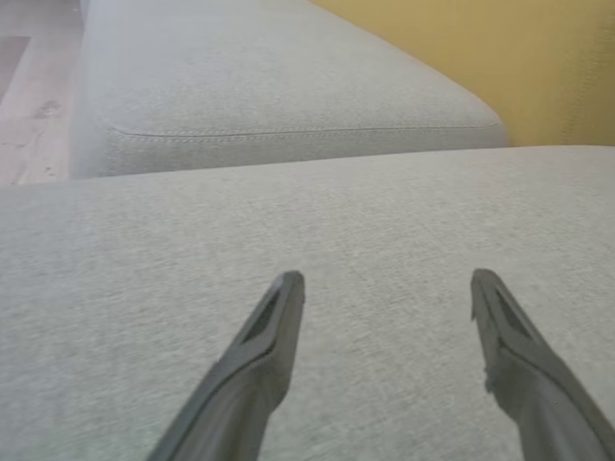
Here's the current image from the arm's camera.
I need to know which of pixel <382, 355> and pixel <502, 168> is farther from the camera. pixel <502, 168>
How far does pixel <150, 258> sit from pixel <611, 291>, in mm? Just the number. 231
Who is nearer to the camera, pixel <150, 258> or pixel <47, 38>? pixel <150, 258>
